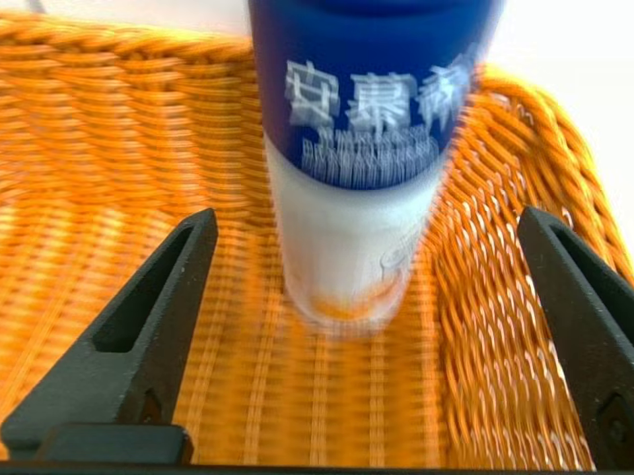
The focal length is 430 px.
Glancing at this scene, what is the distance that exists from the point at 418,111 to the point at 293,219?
0.052 metres

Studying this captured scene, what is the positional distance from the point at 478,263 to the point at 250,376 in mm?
106

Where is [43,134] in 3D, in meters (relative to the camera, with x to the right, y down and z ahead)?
(-0.122, -0.046, 0.194)

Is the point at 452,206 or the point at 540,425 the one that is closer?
the point at 540,425

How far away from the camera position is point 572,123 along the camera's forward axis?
0.514ft

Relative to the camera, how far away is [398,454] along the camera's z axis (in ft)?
0.526

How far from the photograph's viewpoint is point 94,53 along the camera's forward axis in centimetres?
16.9

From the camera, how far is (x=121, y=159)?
20.1cm

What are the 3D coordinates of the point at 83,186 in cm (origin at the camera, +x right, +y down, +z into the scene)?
(-11.4, -2.5, 21.3)

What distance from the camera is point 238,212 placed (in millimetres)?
215

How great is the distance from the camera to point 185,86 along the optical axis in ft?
0.576

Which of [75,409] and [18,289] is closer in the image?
[75,409]

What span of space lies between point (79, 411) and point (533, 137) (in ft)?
0.550

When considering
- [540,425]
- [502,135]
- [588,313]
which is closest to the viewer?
[588,313]

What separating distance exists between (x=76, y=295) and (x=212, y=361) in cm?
6.8

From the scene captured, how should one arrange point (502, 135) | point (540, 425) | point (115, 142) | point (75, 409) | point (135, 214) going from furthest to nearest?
point (135, 214)
point (115, 142)
point (502, 135)
point (540, 425)
point (75, 409)

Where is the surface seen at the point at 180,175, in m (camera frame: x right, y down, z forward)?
(-0.064, -0.029, 0.205)

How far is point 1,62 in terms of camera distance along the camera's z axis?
17.4 centimetres

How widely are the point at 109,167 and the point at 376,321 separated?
14.3cm

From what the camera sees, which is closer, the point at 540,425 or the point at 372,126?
the point at 372,126

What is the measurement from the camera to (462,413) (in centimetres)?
16.2

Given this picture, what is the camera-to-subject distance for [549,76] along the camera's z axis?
18.9 centimetres

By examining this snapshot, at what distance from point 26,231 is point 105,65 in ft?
0.300
